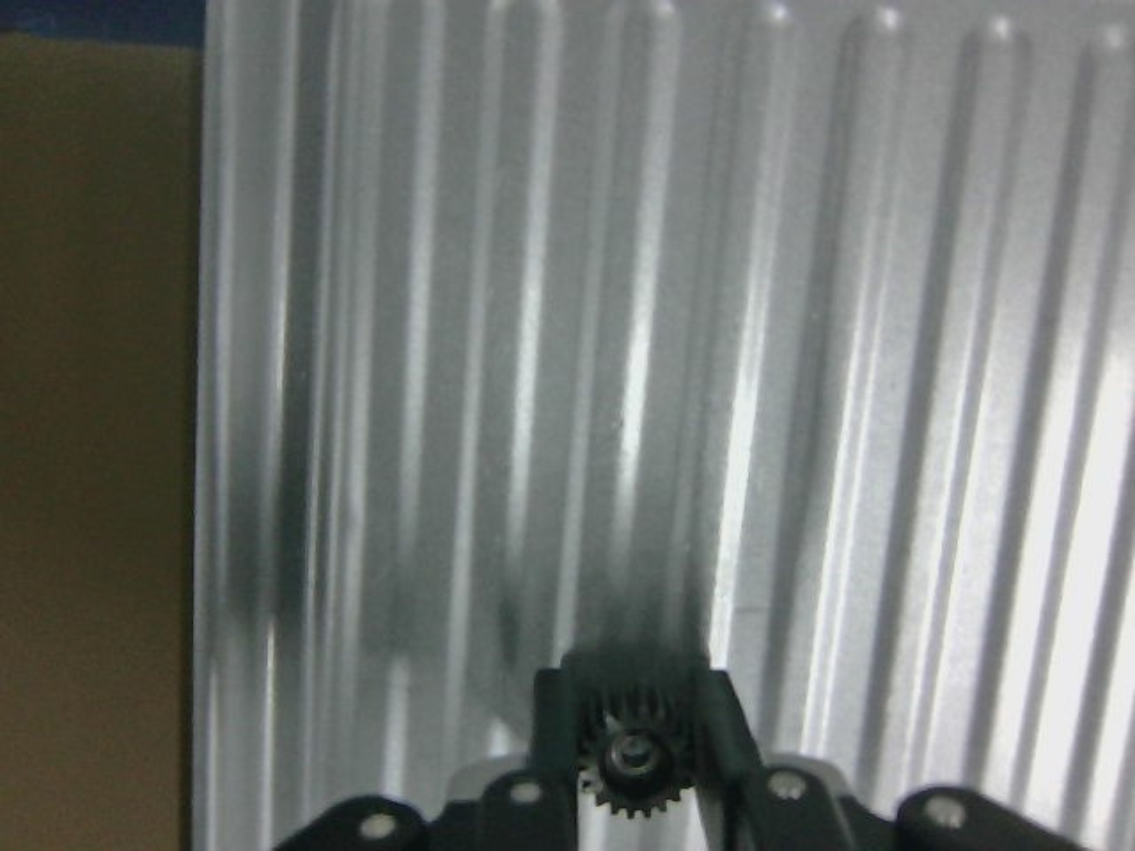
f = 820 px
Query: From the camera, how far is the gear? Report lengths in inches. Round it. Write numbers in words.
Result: Six inches
